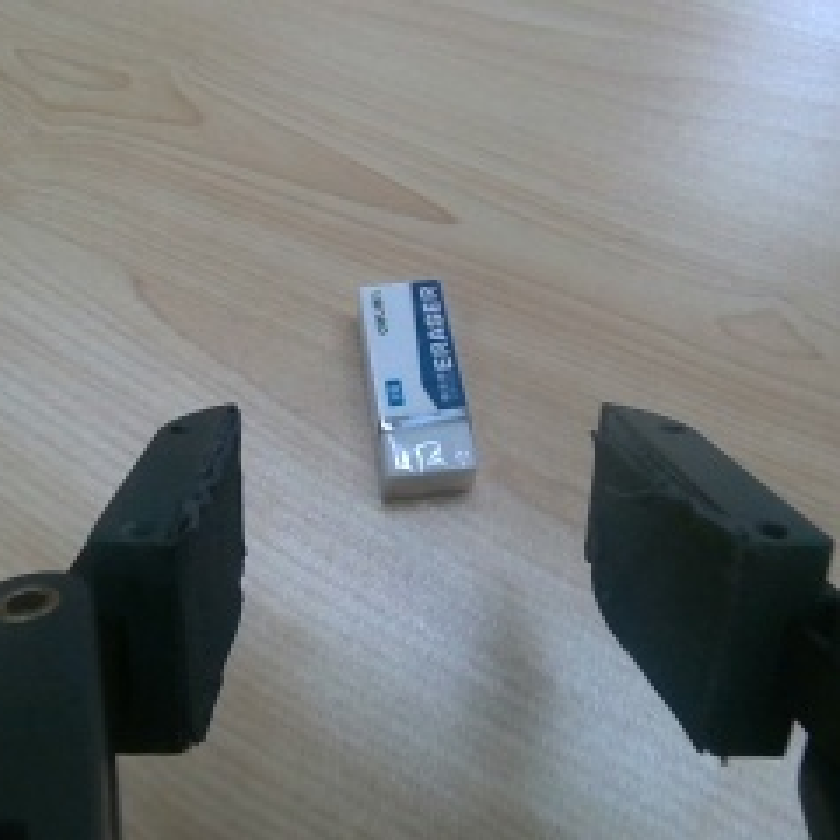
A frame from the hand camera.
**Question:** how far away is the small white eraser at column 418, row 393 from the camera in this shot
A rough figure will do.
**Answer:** ~6 in.

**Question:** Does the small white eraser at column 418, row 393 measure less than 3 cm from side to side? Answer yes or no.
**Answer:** Yes.

